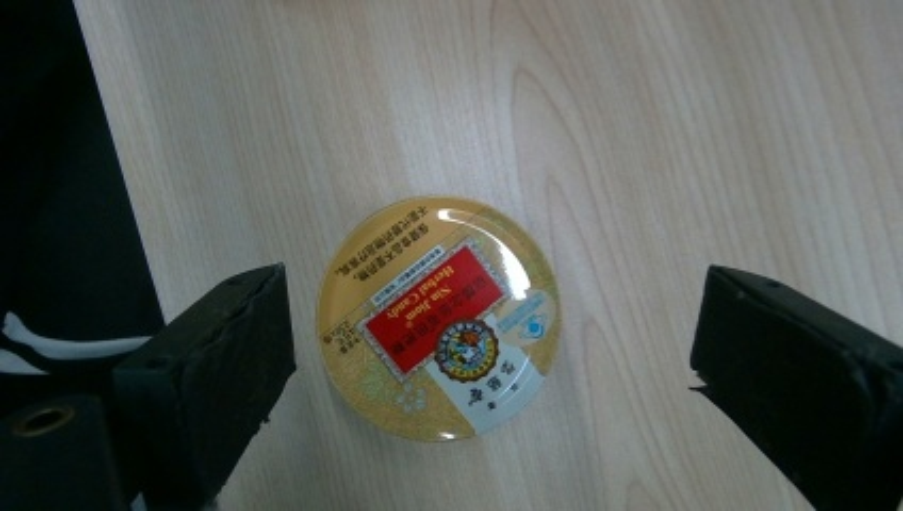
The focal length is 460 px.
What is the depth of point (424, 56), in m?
0.155
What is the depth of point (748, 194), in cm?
16.7
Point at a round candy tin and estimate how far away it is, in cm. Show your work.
Position in the image: (439, 314)
Edge pixels: (318, 319), (559, 319)
Size in the image = 559 - 318 = 241 px
True size ~ 6.7 cm
Distance from the camera = focal length * true size / size in the image = 460 * 6.7 / 241 = 12.8 cm
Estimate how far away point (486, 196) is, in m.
0.156
